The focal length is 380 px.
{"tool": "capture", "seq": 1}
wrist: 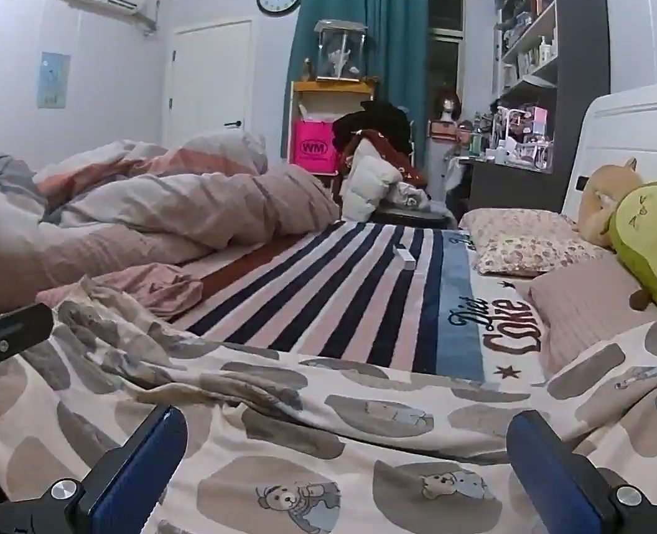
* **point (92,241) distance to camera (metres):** 0.639
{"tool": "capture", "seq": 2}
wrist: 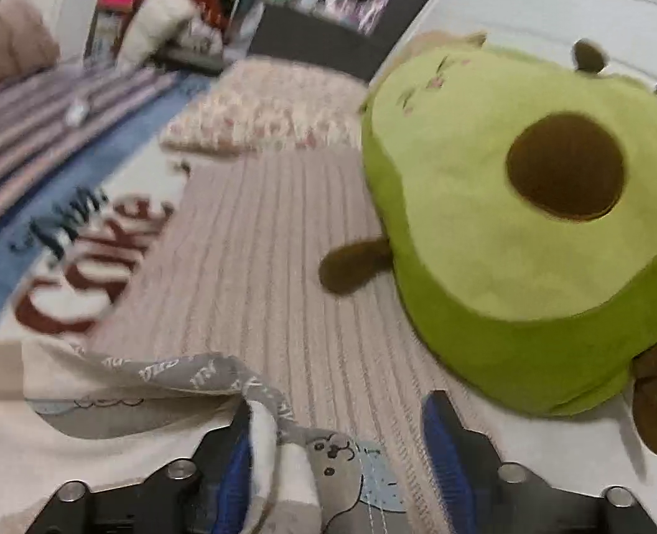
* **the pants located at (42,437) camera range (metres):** 0.139
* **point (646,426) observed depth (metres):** 0.168
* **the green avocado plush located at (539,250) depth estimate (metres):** 0.208
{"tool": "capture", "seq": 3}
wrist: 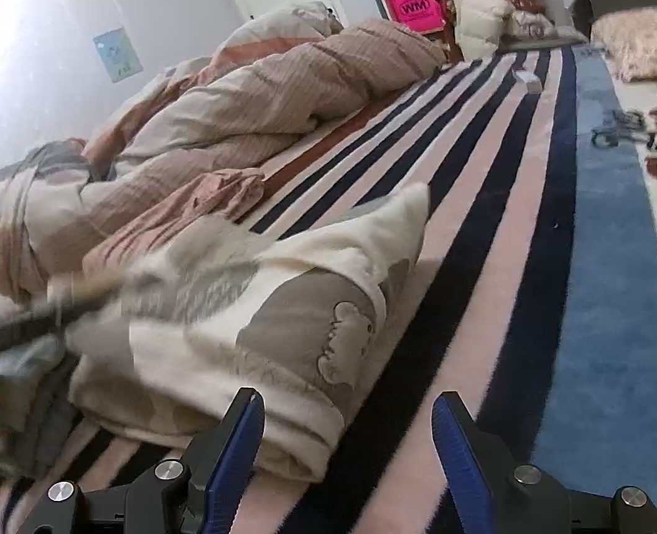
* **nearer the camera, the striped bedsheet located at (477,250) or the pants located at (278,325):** pants
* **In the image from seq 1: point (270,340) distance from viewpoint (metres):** 0.549
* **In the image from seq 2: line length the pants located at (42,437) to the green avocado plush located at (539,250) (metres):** 0.298
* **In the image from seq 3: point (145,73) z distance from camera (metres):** 2.327
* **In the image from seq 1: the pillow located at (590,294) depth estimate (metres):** 0.533
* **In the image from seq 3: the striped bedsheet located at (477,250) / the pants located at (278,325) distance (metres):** 0.166
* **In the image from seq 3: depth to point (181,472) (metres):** 0.070
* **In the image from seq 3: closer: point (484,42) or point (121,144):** point (121,144)
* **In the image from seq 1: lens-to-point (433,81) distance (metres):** 2.776
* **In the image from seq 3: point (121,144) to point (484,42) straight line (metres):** 1.540
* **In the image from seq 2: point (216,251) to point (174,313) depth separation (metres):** 0.049
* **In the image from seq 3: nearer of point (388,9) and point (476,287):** point (476,287)
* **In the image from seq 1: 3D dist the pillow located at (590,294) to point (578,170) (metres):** 0.965
